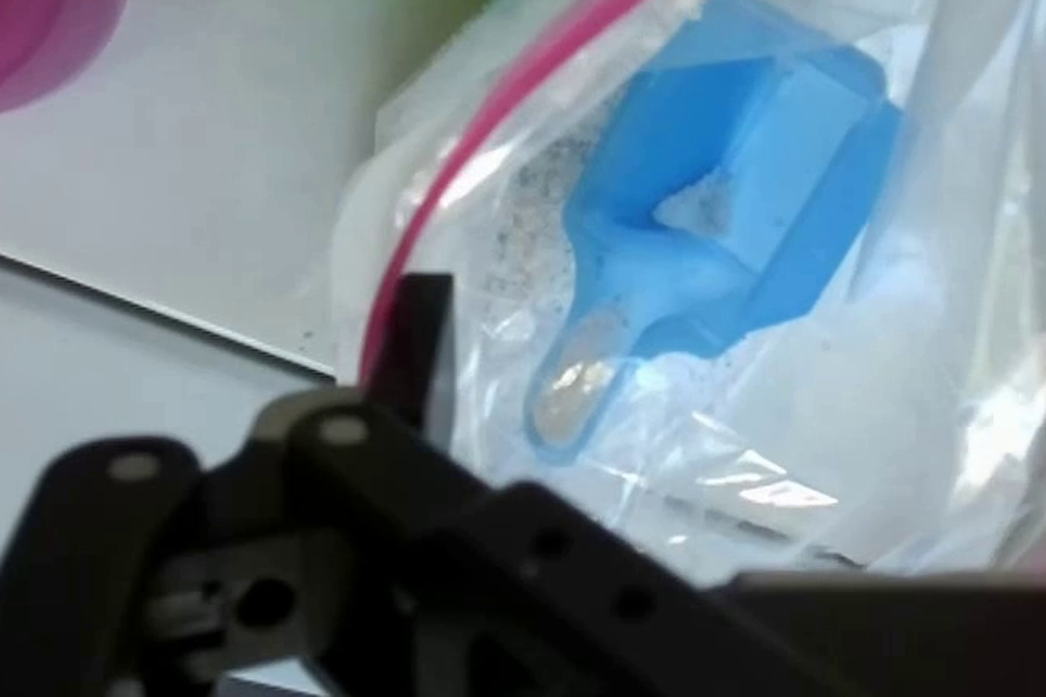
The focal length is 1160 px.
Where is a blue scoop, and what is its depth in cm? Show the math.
Location: (737, 167)
Endpoints: (576, 186), (807, 310)
Apparent size = sqrt((807 - 576)^2 + (310 - 186)^2) = 262 px
True size ≈ 7.4 cm
Depth = focal length * true size / apparent size = 1160 * 7.4 / 262 = 32.8 cm
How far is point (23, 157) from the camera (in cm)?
27.5
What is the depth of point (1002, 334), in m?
0.41
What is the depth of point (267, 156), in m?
0.30
